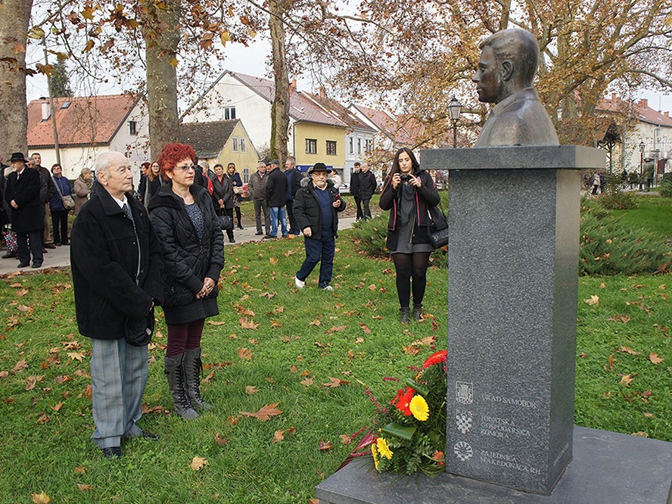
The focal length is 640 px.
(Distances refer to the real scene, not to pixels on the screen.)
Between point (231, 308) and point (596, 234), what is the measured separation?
21.9 feet

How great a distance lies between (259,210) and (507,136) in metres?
14.5

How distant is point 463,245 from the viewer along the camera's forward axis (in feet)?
11.3

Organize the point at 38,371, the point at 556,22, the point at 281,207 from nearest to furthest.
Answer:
1. the point at 38,371
2. the point at 281,207
3. the point at 556,22

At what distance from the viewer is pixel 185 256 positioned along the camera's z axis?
197 inches

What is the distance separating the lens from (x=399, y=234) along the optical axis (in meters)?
7.42

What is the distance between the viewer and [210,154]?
5275 centimetres

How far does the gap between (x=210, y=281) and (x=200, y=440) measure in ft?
4.04

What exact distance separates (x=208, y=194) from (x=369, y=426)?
2.30m

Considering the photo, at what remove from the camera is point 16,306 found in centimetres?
864

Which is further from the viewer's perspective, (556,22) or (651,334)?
(556,22)

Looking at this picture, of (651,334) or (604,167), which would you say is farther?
(651,334)

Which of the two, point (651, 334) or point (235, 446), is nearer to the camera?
point (235, 446)

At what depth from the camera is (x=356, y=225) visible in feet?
47.4

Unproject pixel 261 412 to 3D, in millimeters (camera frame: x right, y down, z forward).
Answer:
(-594, 1280, 5048)

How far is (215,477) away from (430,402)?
152cm

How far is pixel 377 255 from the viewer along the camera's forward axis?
1333cm

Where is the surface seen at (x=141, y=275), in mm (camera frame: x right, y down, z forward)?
(-1395, 165, 4530)

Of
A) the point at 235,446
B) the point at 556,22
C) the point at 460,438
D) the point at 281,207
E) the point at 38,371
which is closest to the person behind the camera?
the point at 460,438

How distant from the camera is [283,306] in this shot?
8672 mm

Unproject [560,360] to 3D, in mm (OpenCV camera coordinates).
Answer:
(1214, 587, 3450)

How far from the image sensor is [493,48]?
3.59 meters

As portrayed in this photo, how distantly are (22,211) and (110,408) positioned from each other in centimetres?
808
